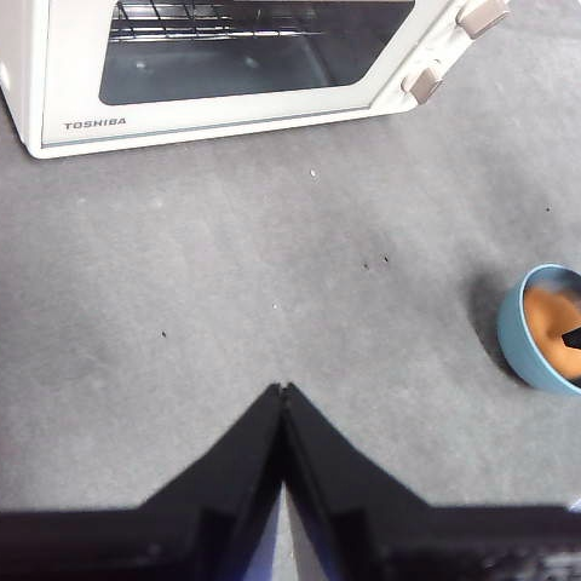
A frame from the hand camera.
Q: How far sideways must you move the gripper to be aligned with the bowl at pixel (557, 333) in mm?
A: right: 231 millimeters
Q: How far should the end effector advance along its axis to be level with the bowl at pixel (557, 333) in mm?
A: roughly 318 millimeters
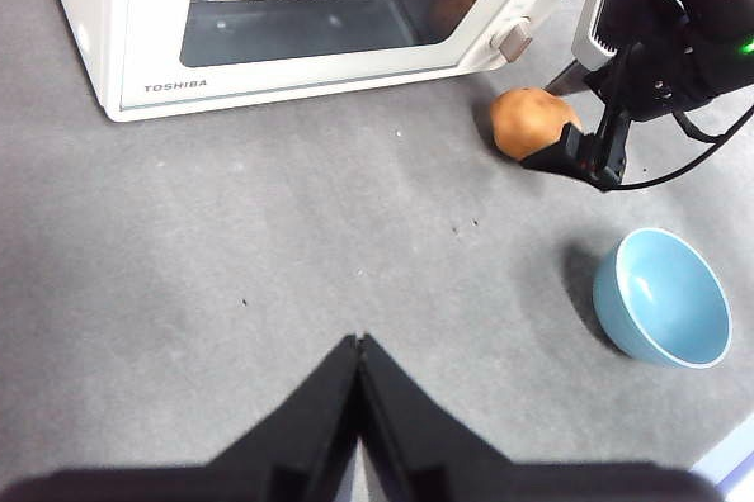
Q: How far sideways must you move the gripper to be aligned with the orange-brown potato at pixel (528, 122) in mm?
A: right: 147 millimeters
Q: How far should the end effector advance along its axis to be level with the cream TOSHIBA oven at pixel (298, 22) in mm?
A: roughly 395 millimeters
